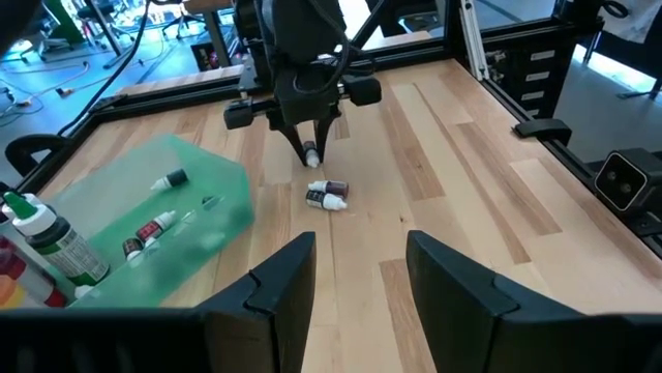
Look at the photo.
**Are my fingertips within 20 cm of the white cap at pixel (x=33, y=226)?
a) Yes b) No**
b

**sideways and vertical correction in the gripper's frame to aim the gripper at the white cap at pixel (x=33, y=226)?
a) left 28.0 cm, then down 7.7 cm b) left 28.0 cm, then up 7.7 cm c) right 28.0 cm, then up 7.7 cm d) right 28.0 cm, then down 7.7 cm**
a

